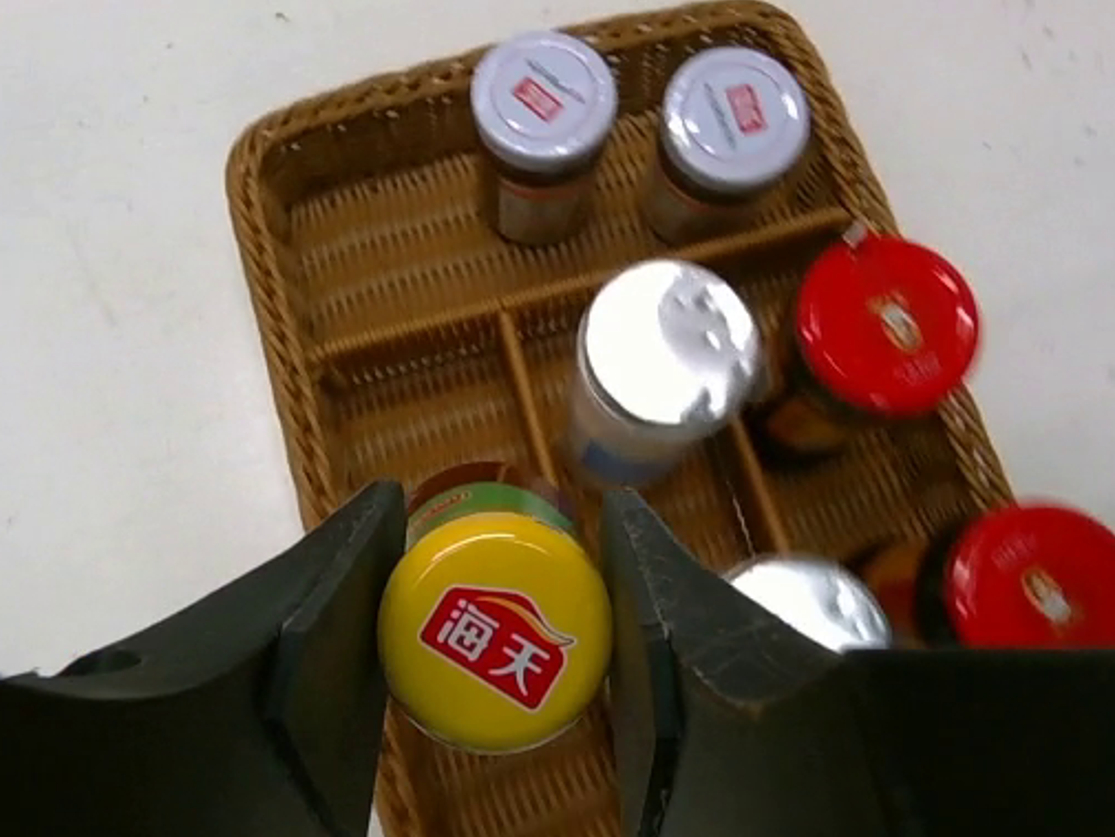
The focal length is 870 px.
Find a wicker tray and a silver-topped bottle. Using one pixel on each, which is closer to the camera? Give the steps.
Wicker tray: pixel (420, 334), depth: about 39.2 cm
Silver-topped bottle: pixel (670, 341), depth: about 28.5 cm
Comparison: 28.5 < 39.2
Closer: silver-topped bottle
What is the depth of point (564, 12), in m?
0.499
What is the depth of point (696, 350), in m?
0.284
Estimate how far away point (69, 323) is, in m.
0.443
